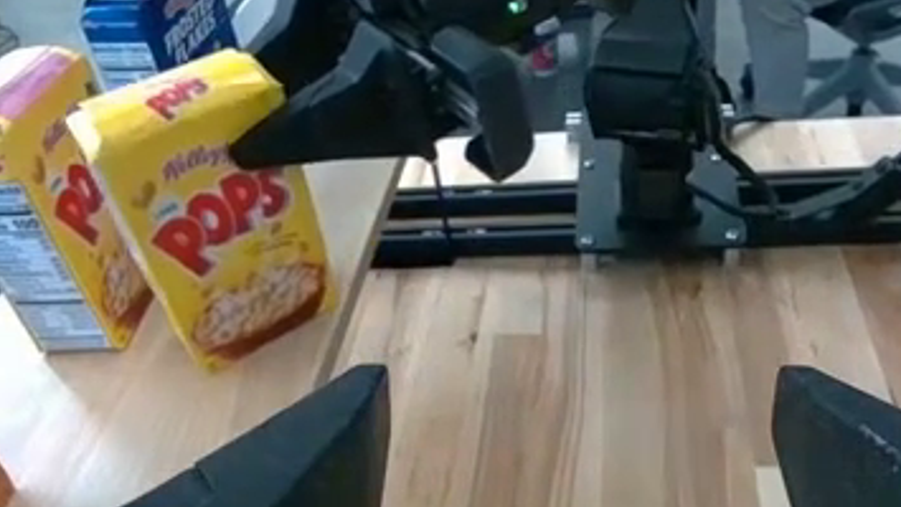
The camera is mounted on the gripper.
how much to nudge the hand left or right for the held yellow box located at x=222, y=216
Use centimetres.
13.5 cm left
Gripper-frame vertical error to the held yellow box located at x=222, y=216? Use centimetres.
4.4 cm down
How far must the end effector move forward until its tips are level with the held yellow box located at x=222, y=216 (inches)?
9.2 in
